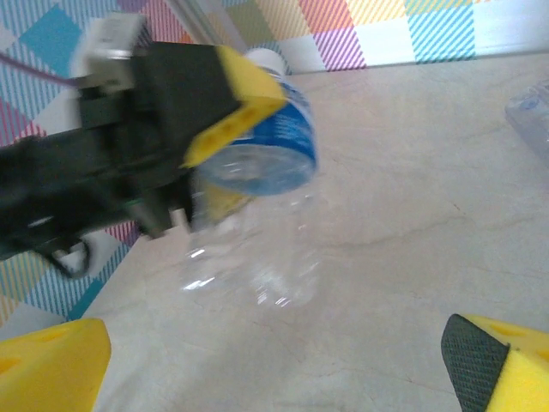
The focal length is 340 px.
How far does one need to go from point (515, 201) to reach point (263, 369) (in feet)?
1.073

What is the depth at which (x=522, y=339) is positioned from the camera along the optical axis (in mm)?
73

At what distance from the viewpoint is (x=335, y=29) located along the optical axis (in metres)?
0.578

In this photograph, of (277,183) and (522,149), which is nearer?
(277,183)

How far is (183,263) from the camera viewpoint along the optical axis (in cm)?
54.9

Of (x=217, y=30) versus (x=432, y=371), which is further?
(x=217, y=30)

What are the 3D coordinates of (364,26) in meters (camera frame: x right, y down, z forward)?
(0.153, -0.295, 0.546)

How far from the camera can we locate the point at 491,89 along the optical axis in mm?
444

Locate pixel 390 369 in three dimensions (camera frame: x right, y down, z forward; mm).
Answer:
(115, 155, 320)

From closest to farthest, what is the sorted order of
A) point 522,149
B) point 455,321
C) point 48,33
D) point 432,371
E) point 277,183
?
1. point 455,321
2. point 277,183
3. point 432,371
4. point 522,149
5. point 48,33

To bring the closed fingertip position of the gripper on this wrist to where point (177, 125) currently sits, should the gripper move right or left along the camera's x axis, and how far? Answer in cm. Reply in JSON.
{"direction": "left", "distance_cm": 4.0}

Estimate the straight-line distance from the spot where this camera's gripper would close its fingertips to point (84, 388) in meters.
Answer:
0.049

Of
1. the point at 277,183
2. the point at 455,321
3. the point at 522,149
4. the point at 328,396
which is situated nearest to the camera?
the point at 455,321

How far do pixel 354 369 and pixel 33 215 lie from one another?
1.011 ft

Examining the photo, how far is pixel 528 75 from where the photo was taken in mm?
428

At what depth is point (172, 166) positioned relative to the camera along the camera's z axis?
146 millimetres

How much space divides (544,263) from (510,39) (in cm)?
32.3

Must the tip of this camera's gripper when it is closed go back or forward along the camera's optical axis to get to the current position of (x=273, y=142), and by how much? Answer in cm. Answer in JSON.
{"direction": "forward", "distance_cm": 7.8}

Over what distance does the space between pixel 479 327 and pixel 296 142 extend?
0.121 m

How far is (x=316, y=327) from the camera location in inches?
14.93

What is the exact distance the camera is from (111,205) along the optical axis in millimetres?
161

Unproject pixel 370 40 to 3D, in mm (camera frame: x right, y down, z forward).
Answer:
(167, -279, 561)

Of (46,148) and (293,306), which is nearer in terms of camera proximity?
(46,148)

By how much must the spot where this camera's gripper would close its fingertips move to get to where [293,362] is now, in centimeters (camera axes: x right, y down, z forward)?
(2.4, 13.6, 27.6)

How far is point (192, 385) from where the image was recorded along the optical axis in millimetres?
413

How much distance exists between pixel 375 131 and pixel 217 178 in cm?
37.8

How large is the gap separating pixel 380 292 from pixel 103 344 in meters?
0.326
